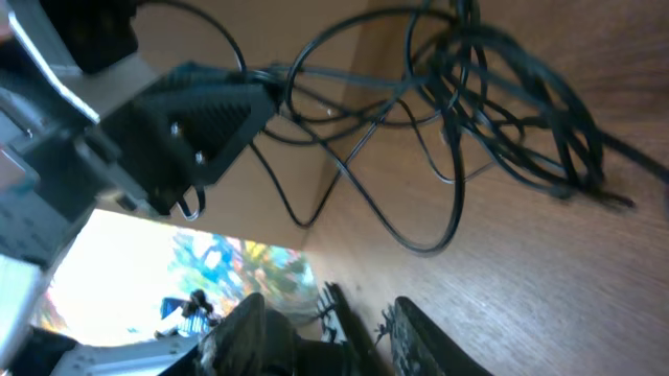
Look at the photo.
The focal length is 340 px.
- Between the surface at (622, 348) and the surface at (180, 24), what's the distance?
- Straight line: 37.1 in.
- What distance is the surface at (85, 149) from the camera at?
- 7.4 in from the camera.
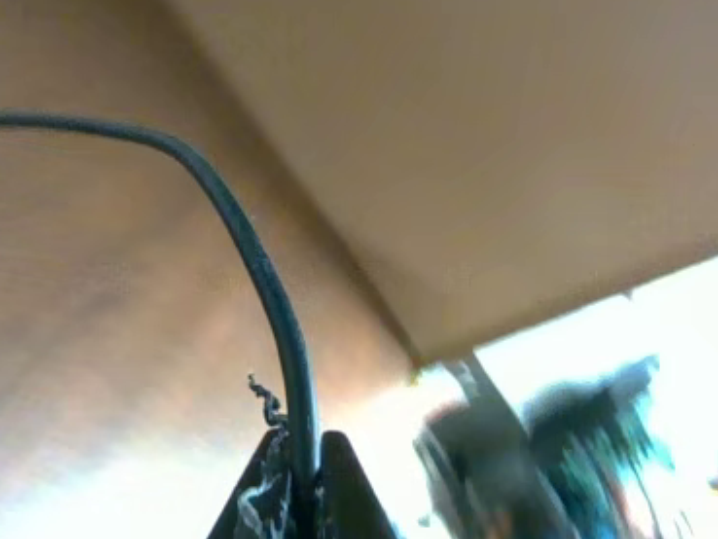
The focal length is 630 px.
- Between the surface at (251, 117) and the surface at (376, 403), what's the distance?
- Straight line: 15.3 in.
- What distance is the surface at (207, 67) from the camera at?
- 29.4 in from the camera.
